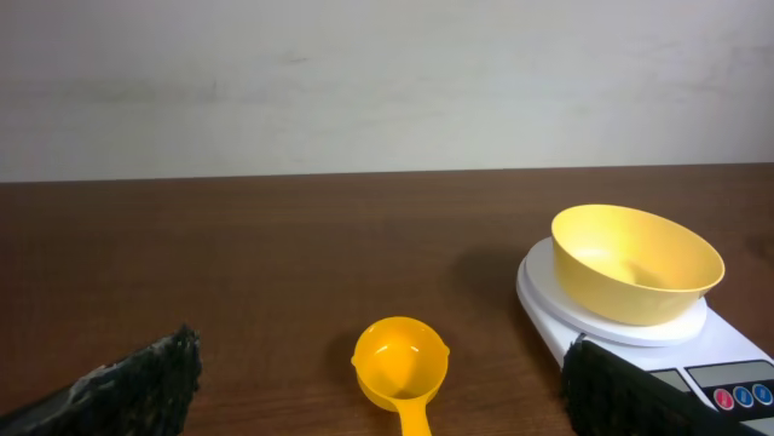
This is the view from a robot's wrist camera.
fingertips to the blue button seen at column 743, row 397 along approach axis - 112 mm.
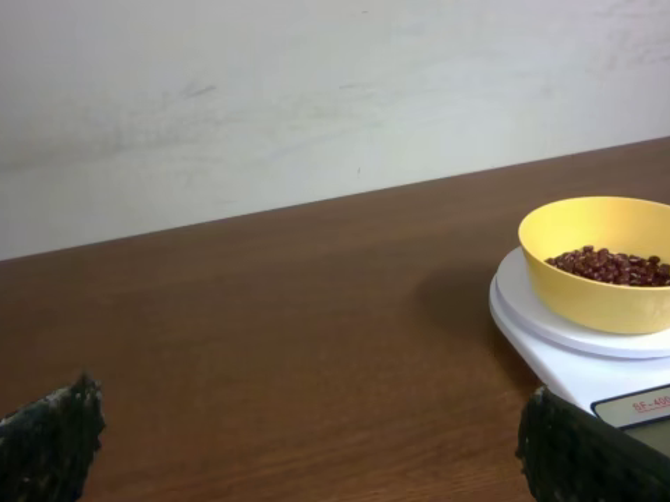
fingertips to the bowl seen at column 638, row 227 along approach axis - 237 mm.
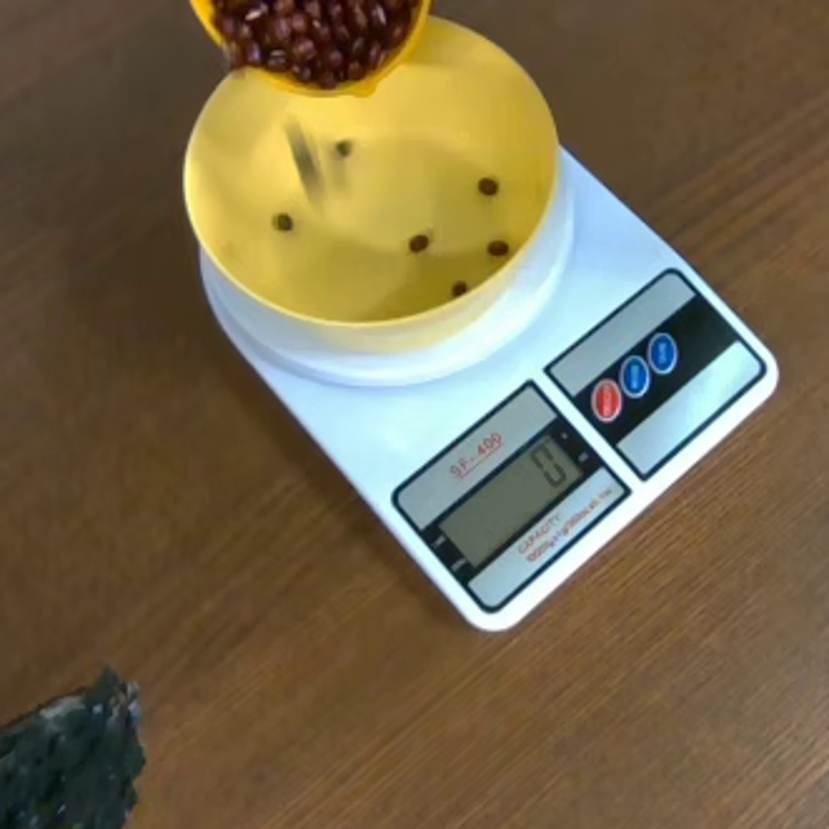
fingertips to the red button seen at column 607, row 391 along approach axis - 212 mm.
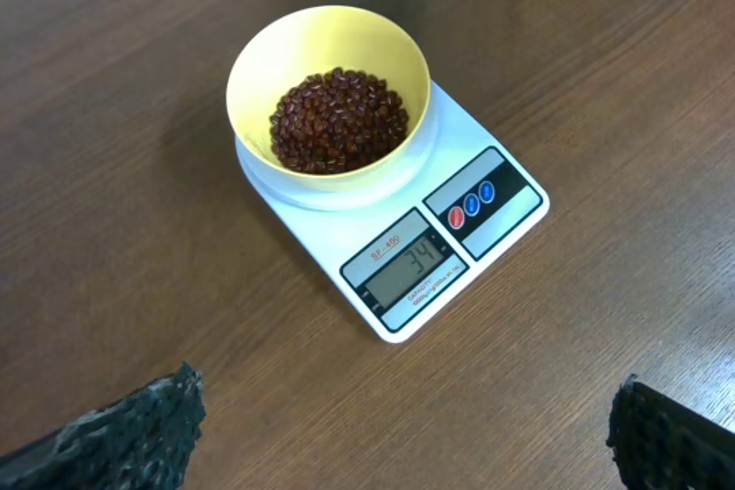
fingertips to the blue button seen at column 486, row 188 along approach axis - 225 mm.
